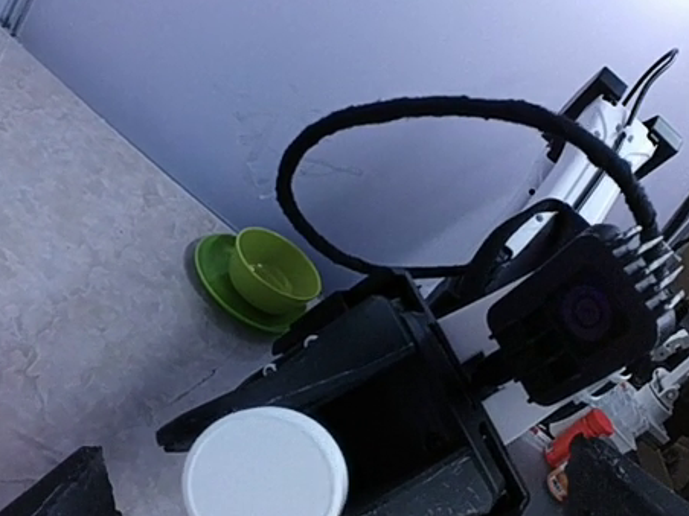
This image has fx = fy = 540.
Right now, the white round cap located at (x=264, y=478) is 16 mm from the gripper tips.
